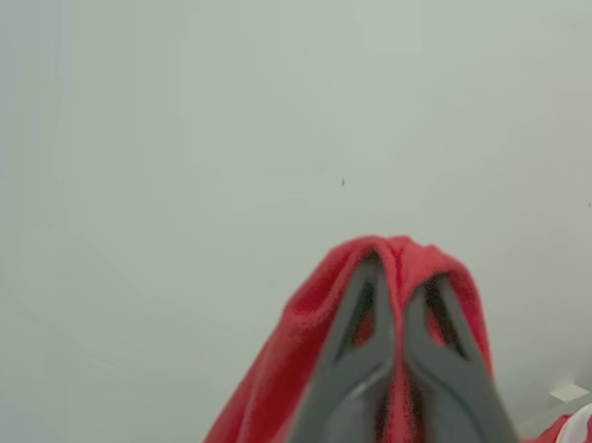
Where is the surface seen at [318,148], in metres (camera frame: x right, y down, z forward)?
(0.028, -0.085, 0.677)

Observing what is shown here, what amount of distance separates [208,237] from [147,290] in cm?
8.1

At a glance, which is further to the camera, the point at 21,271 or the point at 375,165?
the point at 375,165

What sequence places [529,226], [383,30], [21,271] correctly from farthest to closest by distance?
[529,226]
[383,30]
[21,271]

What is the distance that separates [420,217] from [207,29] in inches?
14.69

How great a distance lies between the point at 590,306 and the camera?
1065mm

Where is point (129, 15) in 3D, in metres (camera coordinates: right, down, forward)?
(-0.147, -0.186, 0.546)

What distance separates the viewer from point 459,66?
0.754 metres

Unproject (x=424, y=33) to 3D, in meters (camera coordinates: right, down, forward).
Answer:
(0.161, -0.237, 0.713)

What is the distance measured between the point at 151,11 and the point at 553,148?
25.62 inches

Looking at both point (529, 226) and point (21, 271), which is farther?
point (529, 226)

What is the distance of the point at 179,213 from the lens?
24.13 inches

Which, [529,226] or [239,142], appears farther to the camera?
[529,226]

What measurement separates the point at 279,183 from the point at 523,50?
0.432 metres

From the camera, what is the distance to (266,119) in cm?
63.4

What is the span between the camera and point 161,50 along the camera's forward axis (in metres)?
0.566

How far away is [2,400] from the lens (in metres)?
0.570

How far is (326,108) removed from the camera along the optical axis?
66.9cm

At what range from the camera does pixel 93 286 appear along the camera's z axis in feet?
1.926

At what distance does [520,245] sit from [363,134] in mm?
382

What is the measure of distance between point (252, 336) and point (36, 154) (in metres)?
0.303

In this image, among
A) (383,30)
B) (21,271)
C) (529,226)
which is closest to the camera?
(21,271)

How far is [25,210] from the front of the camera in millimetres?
544
